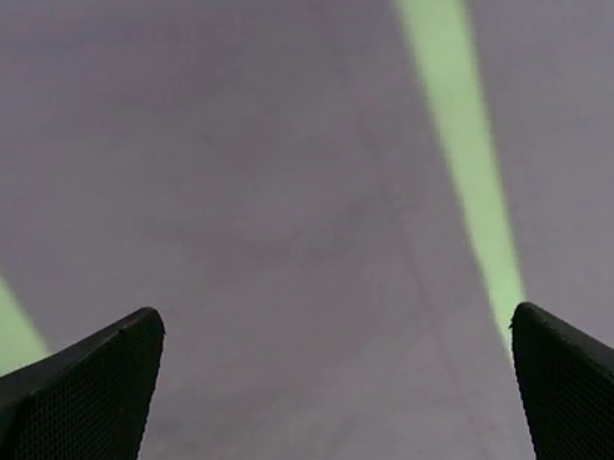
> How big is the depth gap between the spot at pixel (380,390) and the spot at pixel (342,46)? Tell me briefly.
Just about 6.0 cm.
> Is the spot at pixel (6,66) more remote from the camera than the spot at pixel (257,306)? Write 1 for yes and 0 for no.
0
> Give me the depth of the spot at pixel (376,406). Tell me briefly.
Approximately 31.6 cm.
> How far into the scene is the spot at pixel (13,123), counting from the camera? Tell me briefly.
Roughly 23.0 cm from the viewpoint.
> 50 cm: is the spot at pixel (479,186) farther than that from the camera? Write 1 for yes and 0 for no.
0
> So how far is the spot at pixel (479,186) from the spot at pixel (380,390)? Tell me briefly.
About 11.7 cm.
